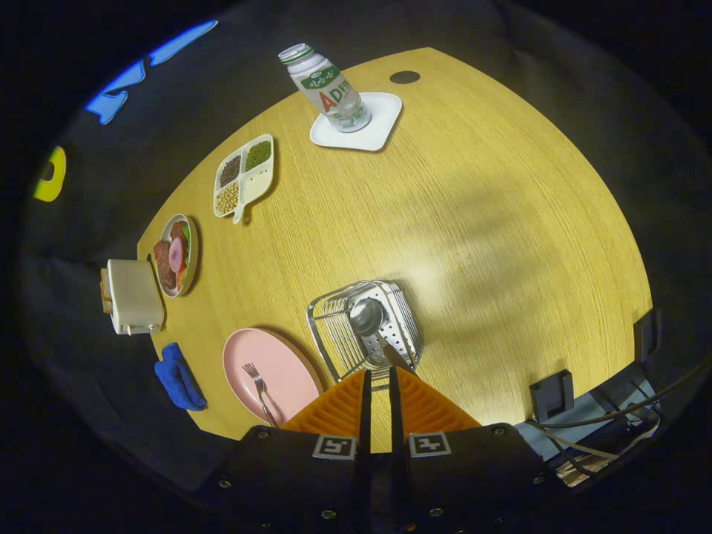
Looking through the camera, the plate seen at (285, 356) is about 12.5 in away.
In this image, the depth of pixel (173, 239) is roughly 17.8 in.
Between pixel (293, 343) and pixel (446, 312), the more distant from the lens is pixel (293, 343).
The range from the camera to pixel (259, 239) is 14.6 in.
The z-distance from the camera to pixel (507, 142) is 9.6 in.
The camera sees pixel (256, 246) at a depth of 14.6 in.
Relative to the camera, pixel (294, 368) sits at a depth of 12.3 in.
